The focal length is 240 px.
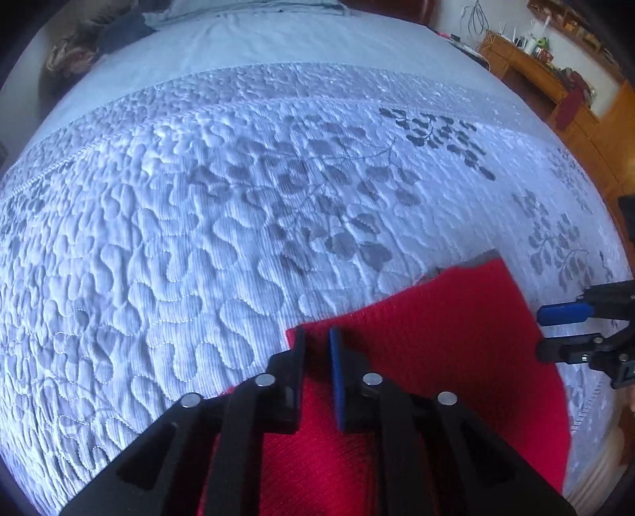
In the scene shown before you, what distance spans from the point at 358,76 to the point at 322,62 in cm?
7.8

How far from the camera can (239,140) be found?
0.21m

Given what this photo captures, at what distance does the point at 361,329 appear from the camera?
12.1 centimetres

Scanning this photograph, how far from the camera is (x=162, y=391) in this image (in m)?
0.11

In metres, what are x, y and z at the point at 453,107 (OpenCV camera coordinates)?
(0.247, -0.295, 0.317)

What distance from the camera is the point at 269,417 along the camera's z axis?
0.06m

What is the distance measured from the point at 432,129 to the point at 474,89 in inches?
14.67

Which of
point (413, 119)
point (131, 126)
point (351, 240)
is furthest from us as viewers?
point (413, 119)

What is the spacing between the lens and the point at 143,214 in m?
0.16

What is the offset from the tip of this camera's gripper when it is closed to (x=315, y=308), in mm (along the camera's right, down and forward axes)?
(0, -12, 17)

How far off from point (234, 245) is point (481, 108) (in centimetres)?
55.3

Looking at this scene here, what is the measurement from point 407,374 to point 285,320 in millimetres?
76

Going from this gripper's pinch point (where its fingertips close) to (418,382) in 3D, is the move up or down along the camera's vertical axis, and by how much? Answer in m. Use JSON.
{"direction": "down", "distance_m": 0.022}

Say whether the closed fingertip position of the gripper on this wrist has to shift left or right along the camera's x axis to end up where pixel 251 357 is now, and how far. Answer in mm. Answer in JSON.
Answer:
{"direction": "left", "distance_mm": 37}

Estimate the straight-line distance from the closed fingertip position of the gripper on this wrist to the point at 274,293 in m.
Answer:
0.04

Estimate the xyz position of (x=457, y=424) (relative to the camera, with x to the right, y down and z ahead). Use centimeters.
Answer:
(3.7, 4.0, 4.7)

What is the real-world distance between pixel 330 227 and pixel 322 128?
0.441 feet

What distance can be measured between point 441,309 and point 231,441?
0.12 metres

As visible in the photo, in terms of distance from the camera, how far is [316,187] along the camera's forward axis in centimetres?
19.5

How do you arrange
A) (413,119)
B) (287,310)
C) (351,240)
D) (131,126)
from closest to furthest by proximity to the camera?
(287,310), (351,240), (131,126), (413,119)

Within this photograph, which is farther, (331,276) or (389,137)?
(389,137)

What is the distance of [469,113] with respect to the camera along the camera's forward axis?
1.048 ft

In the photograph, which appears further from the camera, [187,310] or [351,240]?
[351,240]

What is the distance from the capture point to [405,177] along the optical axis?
22.1cm

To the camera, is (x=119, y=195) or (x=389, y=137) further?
(x=389, y=137)

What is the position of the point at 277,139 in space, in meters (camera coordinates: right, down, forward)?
(-0.039, -0.131, 0.216)

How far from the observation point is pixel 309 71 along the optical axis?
0.30 meters
